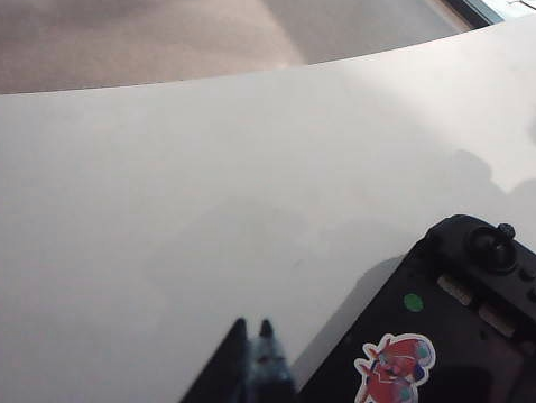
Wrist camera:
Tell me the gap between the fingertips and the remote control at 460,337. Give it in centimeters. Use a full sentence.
Measured from the fingertips, the remote control at 460,337 is 20 cm away.

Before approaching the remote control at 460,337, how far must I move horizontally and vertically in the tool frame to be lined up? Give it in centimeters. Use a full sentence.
To center the remote control at 460,337 on the tool axis, the gripper moves 9 cm right and 14 cm down.

